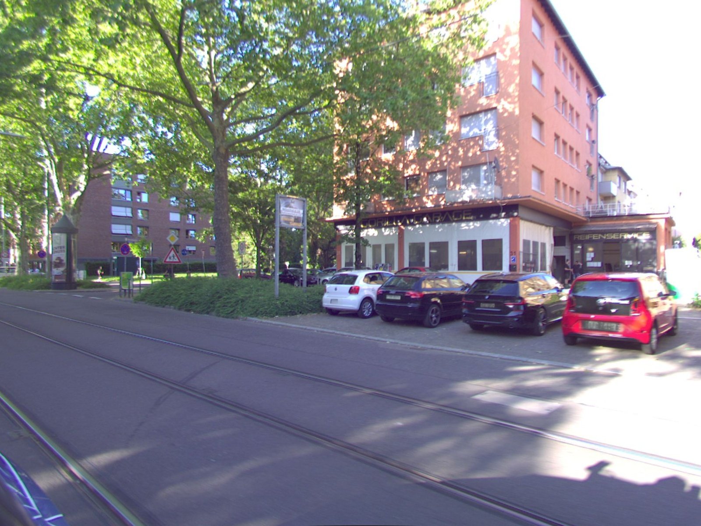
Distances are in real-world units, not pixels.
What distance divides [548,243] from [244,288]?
19.4 metres

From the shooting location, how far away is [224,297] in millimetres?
15302

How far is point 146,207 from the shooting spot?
80.6m

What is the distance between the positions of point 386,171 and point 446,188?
12.0ft

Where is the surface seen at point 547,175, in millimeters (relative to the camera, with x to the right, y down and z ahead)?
(11686, -5006, 25493)

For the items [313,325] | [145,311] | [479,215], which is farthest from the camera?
[479,215]

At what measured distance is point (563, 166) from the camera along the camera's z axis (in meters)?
28.2

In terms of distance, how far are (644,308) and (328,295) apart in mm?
8544

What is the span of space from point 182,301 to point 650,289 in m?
14.9

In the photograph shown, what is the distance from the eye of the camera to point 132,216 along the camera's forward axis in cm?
7872

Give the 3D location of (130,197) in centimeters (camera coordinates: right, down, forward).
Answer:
(-3877, -1124, 7871)

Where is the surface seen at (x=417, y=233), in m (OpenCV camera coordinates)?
(4.10, -1.72, 26.37)

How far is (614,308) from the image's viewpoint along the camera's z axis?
8.12 metres

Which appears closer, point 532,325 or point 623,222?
point 532,325

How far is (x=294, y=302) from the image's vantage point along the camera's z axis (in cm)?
1437

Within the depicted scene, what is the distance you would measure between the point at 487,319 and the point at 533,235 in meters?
16.3

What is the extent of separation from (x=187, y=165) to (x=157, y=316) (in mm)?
20088

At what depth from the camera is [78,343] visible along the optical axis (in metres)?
8.76

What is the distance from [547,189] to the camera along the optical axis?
25.5 m

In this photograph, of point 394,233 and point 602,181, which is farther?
point 602,181

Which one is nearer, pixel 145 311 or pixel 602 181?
pixel 145 311

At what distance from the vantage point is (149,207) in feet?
266

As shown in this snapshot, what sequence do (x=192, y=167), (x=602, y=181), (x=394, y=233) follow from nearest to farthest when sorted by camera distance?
(x=394, y=233) → (x=192, y=167) → (x=602, y=181)
